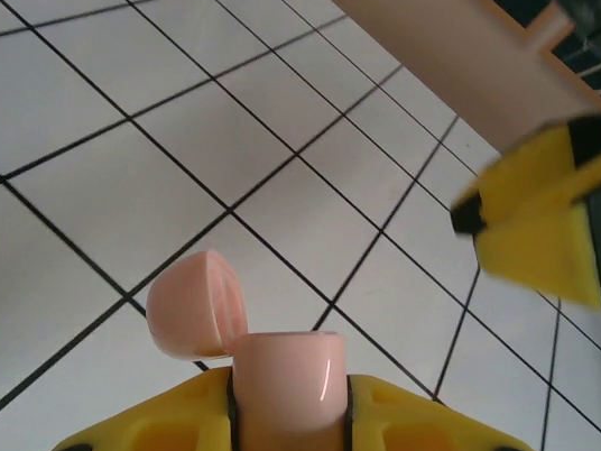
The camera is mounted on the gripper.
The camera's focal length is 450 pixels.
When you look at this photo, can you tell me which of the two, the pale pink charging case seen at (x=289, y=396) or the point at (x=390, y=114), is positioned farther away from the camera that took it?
the point at (x=390, y=114)
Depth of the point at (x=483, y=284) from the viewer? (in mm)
420 millimetres
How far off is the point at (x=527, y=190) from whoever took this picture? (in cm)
20.2 centimetres
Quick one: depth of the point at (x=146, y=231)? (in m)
0.278 metres
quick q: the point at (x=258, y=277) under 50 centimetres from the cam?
yes
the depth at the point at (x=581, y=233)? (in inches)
5.2 inches
